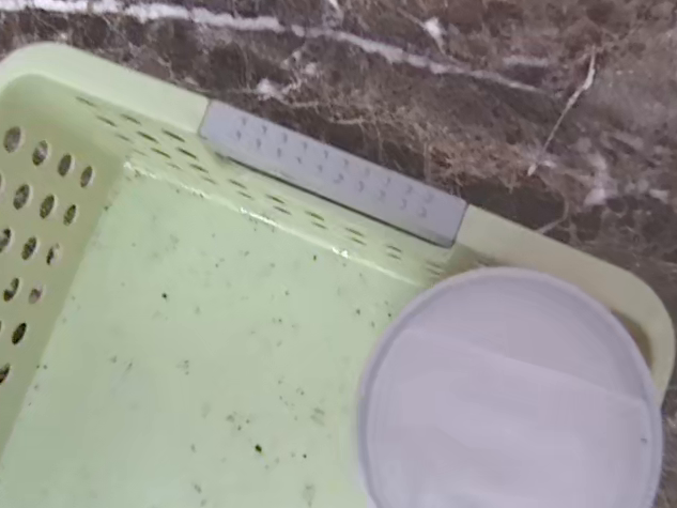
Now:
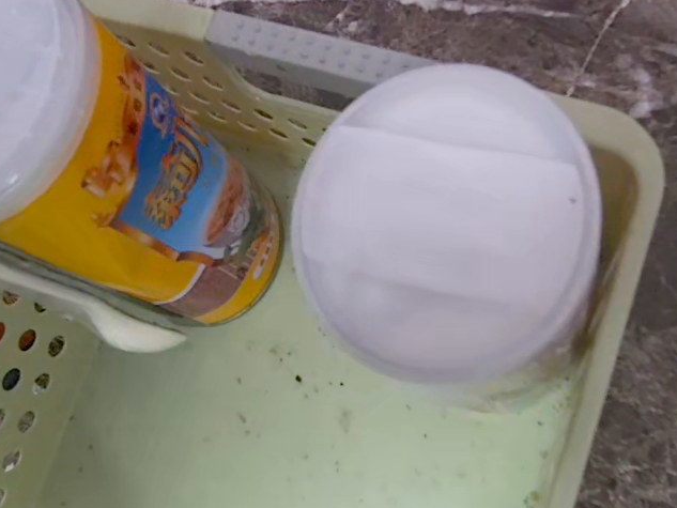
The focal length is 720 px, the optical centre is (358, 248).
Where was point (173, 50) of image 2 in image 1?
[150, 126]
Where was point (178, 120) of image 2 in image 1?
moved
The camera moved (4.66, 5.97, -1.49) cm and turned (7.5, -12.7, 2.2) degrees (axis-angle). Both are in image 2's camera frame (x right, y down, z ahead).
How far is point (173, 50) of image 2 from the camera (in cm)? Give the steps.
Match in image 1: (150, 126)
Lens distortion: small, but non-square pixels can throw off triangulation
Depth ≈ 24.7 cm
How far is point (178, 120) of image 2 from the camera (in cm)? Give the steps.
Match in image 1: it moved, so can't triangulate
Depth ≈ 21.2 cm
